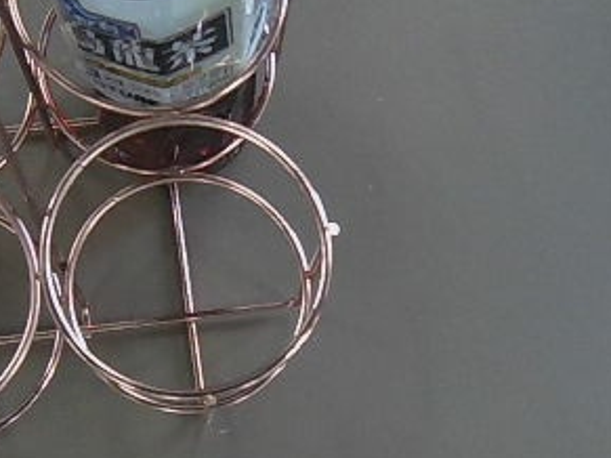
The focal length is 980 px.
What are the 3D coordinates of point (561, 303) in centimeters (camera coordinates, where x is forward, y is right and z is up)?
(42.0, 10.8, -3.2)

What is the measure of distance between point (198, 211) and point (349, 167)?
0.067m

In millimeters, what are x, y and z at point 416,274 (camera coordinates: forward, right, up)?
(416, 47, -19)

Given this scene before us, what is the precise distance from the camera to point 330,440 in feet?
1.290

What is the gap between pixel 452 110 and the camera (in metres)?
0.436

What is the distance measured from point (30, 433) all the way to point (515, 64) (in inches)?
10.28

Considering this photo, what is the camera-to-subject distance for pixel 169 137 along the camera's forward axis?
337mm

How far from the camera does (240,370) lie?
0.396m

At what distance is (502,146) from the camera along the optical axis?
1.426 ft

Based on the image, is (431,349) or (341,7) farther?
(341,7)

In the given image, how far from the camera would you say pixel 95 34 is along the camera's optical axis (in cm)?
25.9

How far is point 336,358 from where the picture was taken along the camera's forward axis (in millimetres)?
402

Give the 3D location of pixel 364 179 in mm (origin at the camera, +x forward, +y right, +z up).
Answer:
(423, 25, 21)

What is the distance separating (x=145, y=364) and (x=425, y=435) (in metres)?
0.118

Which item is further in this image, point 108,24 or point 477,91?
point 477,91

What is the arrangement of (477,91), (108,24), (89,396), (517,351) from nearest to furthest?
(108,24) < (89,396) < (517,351) < (477,91)

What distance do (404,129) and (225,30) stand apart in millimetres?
177

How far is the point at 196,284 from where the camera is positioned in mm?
403

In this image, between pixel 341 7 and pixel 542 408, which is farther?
pixel 341 7

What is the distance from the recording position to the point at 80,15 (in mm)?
250

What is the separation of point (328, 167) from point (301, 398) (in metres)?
0.099

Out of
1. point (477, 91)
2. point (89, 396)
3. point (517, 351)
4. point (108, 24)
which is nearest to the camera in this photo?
point (108, 24)

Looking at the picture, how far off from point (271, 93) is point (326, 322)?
97 mm
